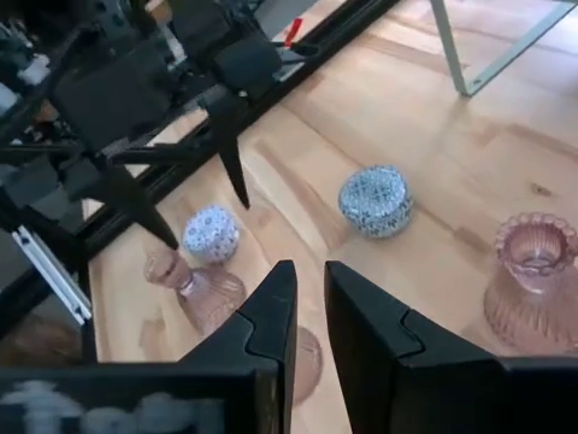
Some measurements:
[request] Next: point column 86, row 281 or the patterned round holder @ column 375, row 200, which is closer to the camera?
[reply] The patterned round holder @ column 375, row 200 is the nearer one.
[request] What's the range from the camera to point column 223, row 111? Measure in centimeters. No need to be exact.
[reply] 24 centimeters or so.
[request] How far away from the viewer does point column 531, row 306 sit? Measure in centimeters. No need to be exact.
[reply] 27 centimeters, roughly.
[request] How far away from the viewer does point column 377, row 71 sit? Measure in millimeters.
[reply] It's about 508 millimeters away.
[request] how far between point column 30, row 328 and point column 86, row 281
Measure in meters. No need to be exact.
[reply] That's roughly 0.11 meters.
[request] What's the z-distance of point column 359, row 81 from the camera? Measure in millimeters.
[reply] It's about 515 millimeters away.
